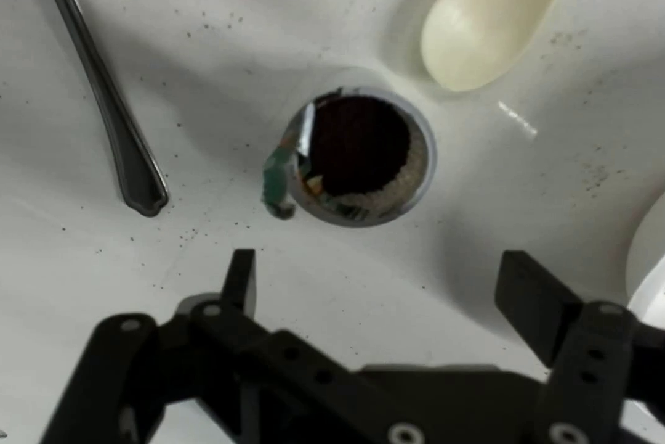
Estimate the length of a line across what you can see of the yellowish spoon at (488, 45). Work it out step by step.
Actual size ~ 3.8 cm
Edge pixels: (420, 45), (527, 45)
Size in pixels = 527 - 420 = 107 px
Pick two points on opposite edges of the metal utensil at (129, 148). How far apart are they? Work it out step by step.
Actual size ~ 8.1 cm
Edge pixels: (90, 33), (153, 215)
Size in pixels = sqrt((153 - 90)**2 + (215 - 33)**2) = 193 px
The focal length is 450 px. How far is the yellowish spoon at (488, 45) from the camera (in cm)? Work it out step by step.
Depth = focal length * actual size / size in pixels = 450 * 3.8 / 107 = 16.0 cm
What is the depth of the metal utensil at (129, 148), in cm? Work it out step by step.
Depth = focal length * actual size / size in pixels = 450 * 8.1 / 193 = 18.9 cm
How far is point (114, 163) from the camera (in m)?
0.205
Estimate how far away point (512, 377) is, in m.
0.094
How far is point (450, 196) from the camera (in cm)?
19.9
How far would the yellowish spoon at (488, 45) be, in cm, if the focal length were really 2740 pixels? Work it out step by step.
Depth = focal length * actual size / size in pixels = 2740 * 3.8 / 107 = 97.3 cm
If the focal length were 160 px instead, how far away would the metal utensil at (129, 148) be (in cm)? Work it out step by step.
Depth = focal length * actual size / size in pixels = 160 * 8.1 / 193 = 6.7 cm
